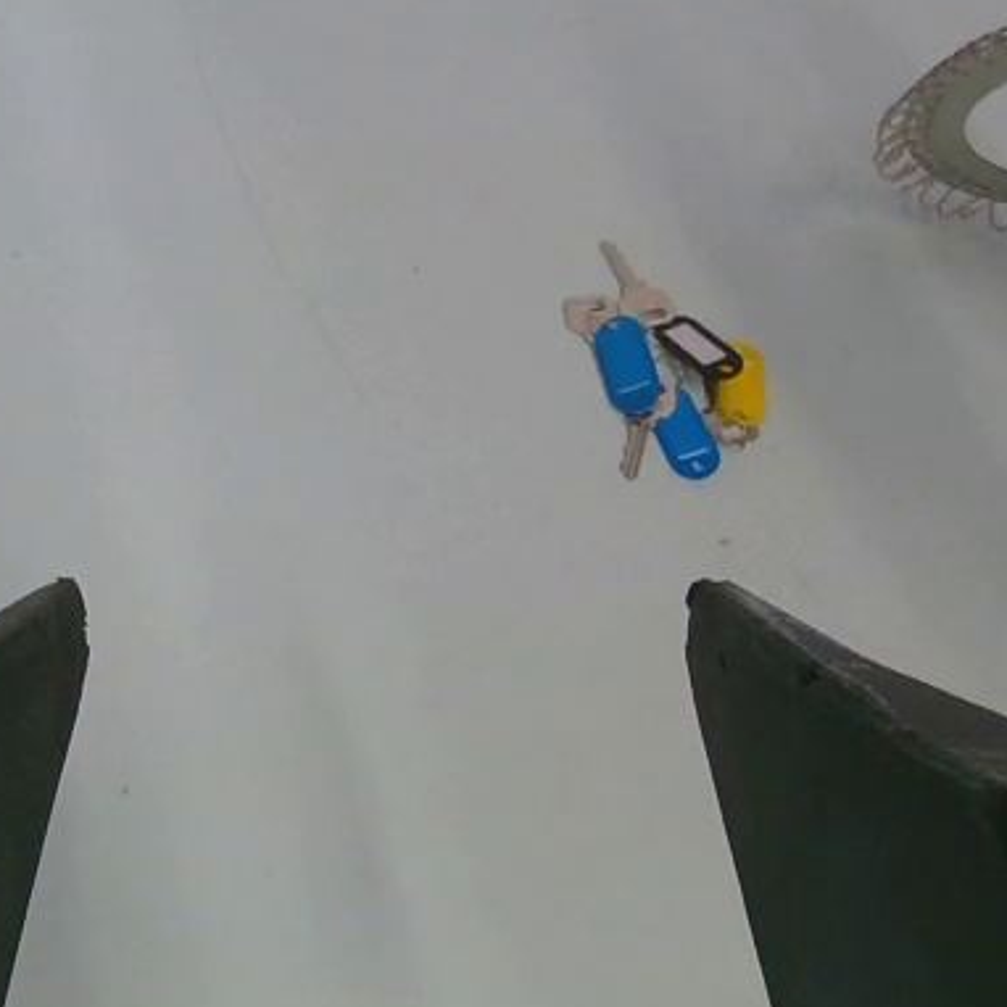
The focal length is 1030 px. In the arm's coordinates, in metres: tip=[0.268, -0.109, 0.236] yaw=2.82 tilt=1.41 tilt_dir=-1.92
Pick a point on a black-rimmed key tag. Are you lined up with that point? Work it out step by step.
Black-rimmed key tag: pixel (705, 351)
Spot straight below the gripper: (286, 876)
Error right in the image ≈ 0.177 m
Error up in the image ≈ 0.224 m
Image right, in the arm's axes = (cos(yaw), sin(yaw)) = (cos(2.82), sin(2.82)) = (-0.949, 0.316)
Image up, in the arm's axes = (-sin(yaw), cos(yaw)) = (-0.316, -0.949)
Move = error right × image right + error up × image up = 0.177 × (-0.949, 0.316) + 0.224 × (-0.316, -0.949) = (-0.239, -0.157) m
Target = tip + move = (0.268, -0.109) + (-0.239, -0.157) = (0.029, -0.266) m
Length of the move = √((-0.239)² + (-0.157)²) = 0.286 m
Lined up (within 0.02 m)? 0.286 ≥ 0.02, so no
